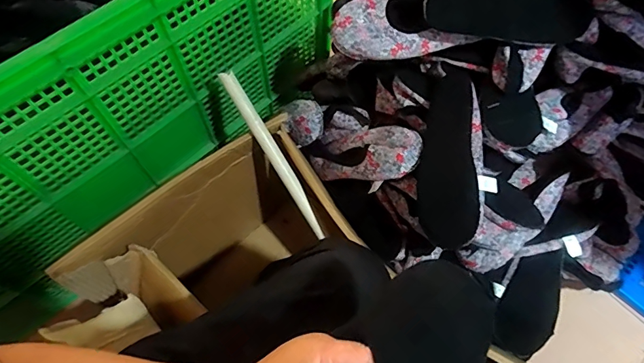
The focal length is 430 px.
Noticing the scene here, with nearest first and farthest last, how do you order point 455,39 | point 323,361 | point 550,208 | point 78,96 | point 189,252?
point 323,361 < point 78,96 < point 455,39 < point 550,208 < point 189,252

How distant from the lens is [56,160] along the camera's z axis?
0.624m

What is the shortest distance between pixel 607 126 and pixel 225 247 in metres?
0.744

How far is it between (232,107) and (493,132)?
0.503 meters

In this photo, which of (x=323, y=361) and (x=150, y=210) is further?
(x=150, y=210)

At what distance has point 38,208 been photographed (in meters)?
0.659

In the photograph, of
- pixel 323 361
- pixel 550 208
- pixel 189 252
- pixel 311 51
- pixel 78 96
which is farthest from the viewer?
pixel 311 51

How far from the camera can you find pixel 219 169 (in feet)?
2.419

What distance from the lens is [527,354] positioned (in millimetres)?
724

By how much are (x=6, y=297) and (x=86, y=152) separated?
31.6 centimetres

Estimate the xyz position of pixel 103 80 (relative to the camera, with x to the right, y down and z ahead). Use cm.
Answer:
(-30.3, -14.0, 59.0)

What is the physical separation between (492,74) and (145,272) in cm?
61.8

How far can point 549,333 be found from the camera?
720 mm

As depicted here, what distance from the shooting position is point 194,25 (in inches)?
25.64

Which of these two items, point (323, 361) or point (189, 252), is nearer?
point (323, 361)

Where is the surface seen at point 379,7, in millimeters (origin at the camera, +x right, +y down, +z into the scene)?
(86, -261, 639)

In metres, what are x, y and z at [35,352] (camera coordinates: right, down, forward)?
(-0.227, 0.136, 0.338)

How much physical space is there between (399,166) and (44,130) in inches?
19.76

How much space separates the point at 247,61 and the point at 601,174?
68.2 centimetres

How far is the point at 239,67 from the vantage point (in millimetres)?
791

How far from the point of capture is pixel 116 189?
88.9 cm

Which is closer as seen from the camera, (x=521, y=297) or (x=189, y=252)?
(x=521, y=297)

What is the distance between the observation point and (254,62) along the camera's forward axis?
2.659ft
